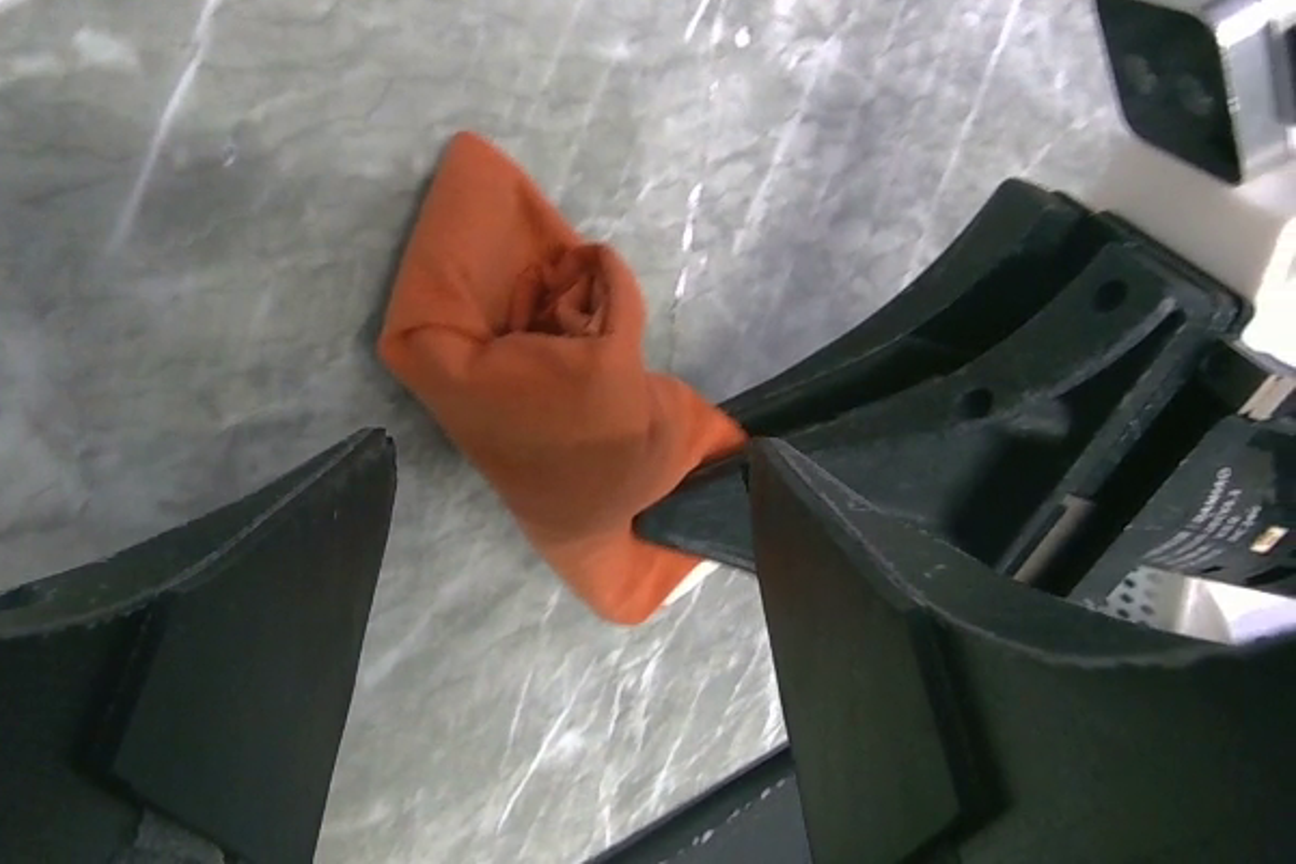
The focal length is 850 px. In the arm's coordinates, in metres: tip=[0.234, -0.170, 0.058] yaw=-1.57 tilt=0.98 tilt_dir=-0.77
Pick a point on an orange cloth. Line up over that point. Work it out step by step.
Orange cloth: pixel (512, 330)
Spot straight below the gripper: (479, 418)
Error right in the image ≈ 0.015 m
Error up in the image ≈ 0.014 m
Image right, in the arm's axes = (cos(yaw), sin(yaw)) = (cos(-1.57), sin(-1.57)) = (0.001, -1.000)
Image up, in the arm's axes = (-sin(yaw), cos(yaw)) = (1.000, 0.001)
Move = error right * image right + error up * image up = 0.015 * (0.001, -1.000) + 0.014 * (1.000, 0.001) = (0.014, -0.015) m
New position = tip + move = (0.234, -0.170) + (0.014, -0.015) = (0.248, -0.185) m
Length of the move = sqrt(0.014^2 + (-0.015)^2) = 0.021 m
Already lined up (within 0.02 m)? 0.021 >= 0.02, so no
